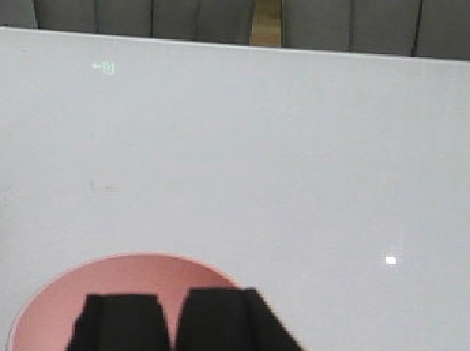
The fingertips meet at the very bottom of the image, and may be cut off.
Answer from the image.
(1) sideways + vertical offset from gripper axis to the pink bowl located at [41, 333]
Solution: left 0.069 metres and down 0.151 metres
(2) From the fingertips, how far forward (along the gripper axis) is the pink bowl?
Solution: 0.216 metres
